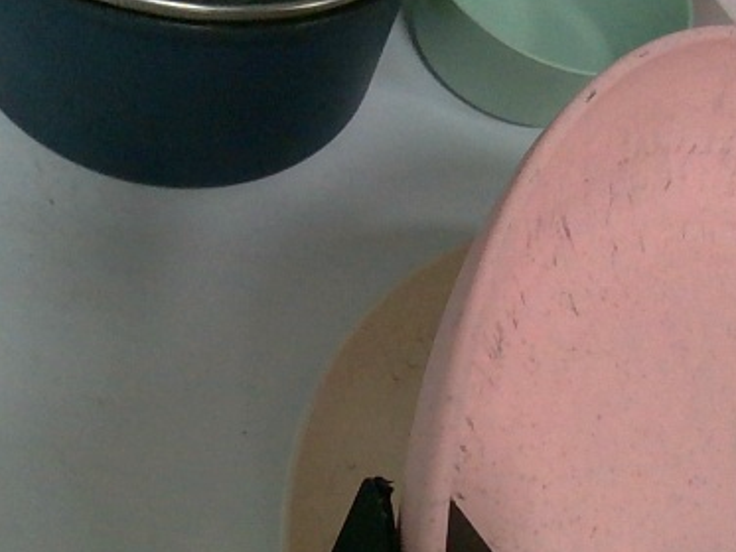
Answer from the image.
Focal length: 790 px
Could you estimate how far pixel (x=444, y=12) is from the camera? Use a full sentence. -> The camera is separated from pixel (x=444, y=12) by 31.8 centimetres.
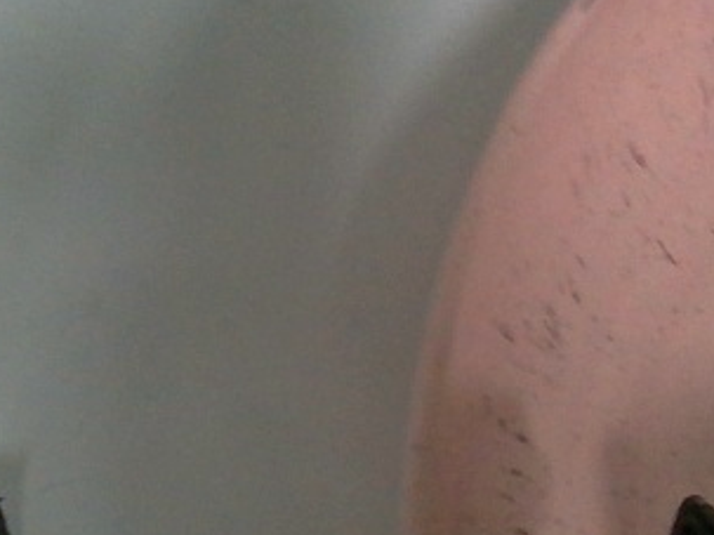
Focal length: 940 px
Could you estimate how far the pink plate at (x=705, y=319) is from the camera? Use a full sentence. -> The camera is separated from the pink plate at (x=705, y=319) by 13.5 centimetres.
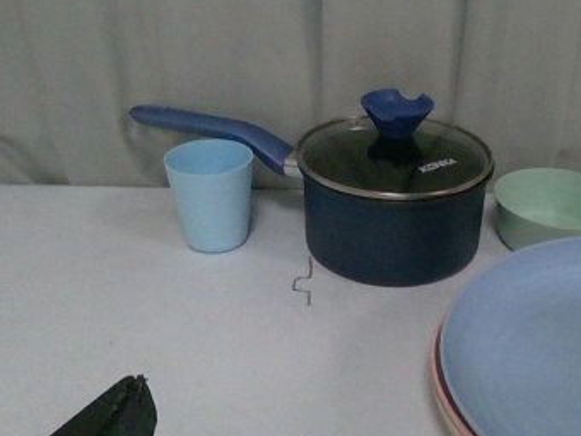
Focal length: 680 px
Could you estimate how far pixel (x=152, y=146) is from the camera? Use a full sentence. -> The camera is separated from pixel (x=152, y=146) by 69.6 centimetres.
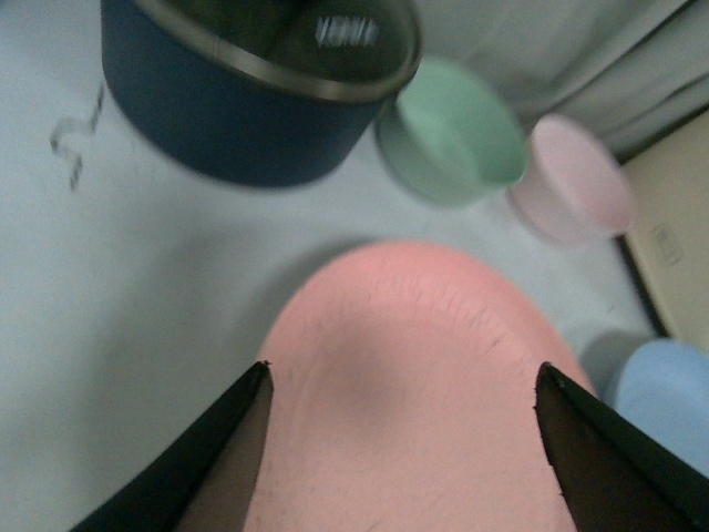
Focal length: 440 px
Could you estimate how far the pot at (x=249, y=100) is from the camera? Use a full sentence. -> The camera is separated from the pot at (x=249, y=100) by 19.2 centimetres.
